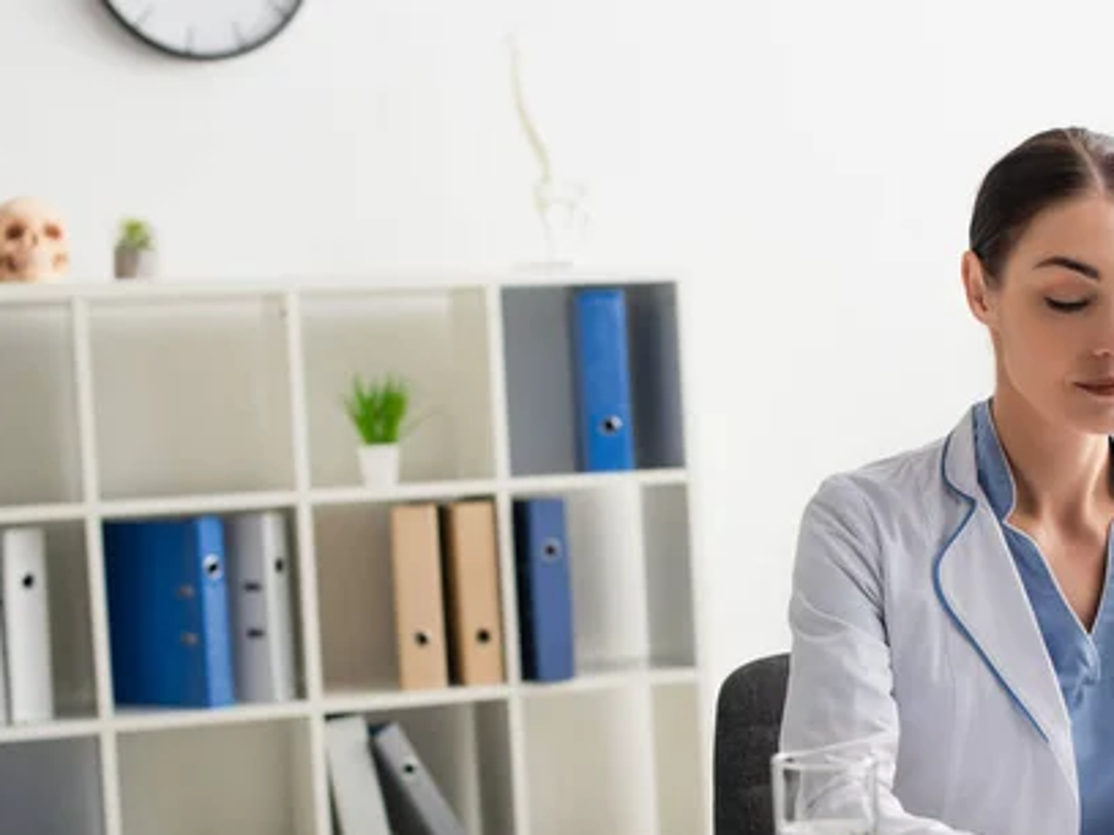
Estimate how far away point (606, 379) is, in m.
3.219
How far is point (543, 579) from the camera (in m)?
3.201
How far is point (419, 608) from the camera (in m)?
3.180
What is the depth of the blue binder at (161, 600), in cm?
309.2
